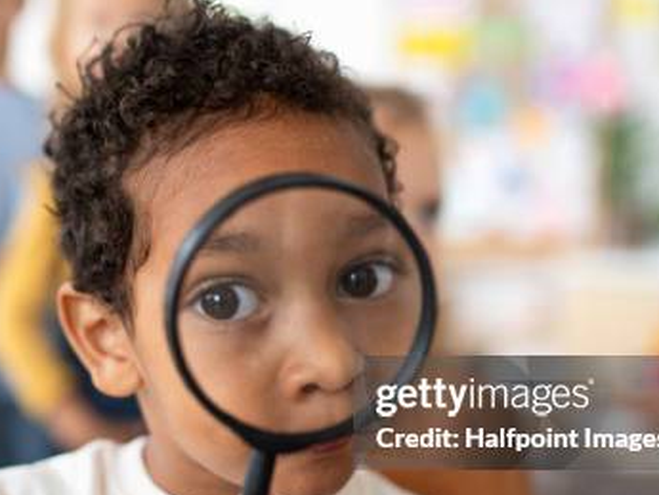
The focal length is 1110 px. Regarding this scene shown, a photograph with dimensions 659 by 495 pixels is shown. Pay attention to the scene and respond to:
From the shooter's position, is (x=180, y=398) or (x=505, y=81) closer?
(x=180, y=398)

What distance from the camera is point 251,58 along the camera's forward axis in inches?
25.1

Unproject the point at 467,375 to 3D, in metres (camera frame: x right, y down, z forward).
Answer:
(0.07, 0.06, 0.56)

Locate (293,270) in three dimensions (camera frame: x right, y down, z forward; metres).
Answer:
(-0.02, 0.01, 0.53)

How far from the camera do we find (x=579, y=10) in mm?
5160

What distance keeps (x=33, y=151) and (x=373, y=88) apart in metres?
0.90

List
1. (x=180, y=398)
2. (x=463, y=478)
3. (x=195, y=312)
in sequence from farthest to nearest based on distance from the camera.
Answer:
(x=463, y=478) → (x=180, y=398) → (x=195, y=312)

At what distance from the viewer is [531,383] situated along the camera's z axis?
56cm

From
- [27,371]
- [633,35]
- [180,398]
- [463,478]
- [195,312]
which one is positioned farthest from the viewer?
[633,35]

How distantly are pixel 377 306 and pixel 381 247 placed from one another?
0.10 feet

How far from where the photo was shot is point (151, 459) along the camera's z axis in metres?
0.70

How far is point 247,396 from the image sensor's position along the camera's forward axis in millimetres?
523

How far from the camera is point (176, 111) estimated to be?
24.4 inches

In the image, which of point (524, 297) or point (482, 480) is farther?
point (524, 297)

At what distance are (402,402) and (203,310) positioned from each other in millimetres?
106

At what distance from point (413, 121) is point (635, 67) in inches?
164

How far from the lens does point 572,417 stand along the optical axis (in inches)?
22.1

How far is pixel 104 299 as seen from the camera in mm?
660

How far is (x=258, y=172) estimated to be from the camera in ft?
1.92

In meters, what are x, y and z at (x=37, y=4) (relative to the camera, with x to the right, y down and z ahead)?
(-1.51, -1.26, 5.71)

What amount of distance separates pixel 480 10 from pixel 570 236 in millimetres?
1129

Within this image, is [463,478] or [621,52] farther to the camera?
[621,52]

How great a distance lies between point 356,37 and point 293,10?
34 centimetres
